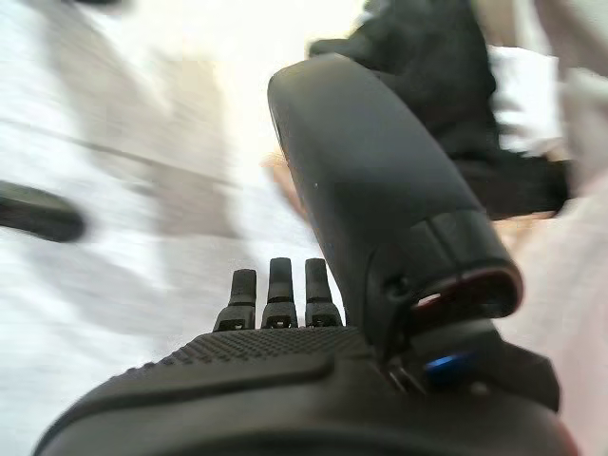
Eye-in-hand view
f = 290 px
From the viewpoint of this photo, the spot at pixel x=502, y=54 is 40.0 centimetres away.
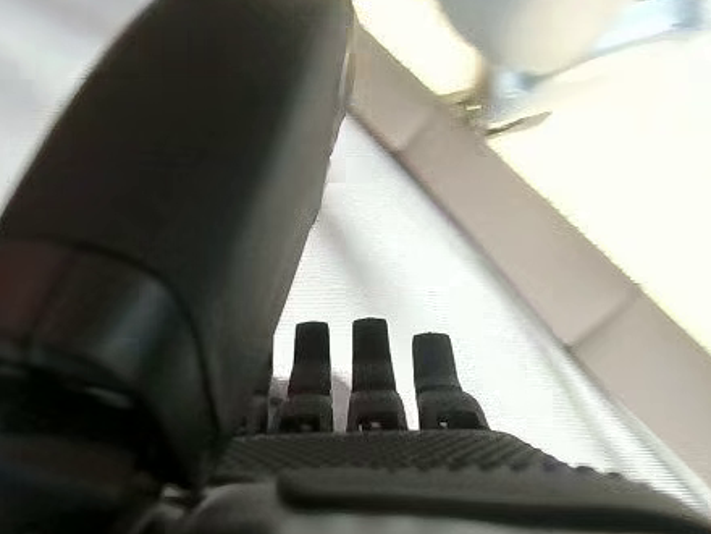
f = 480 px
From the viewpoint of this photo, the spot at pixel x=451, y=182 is 43.7 centimetres away.
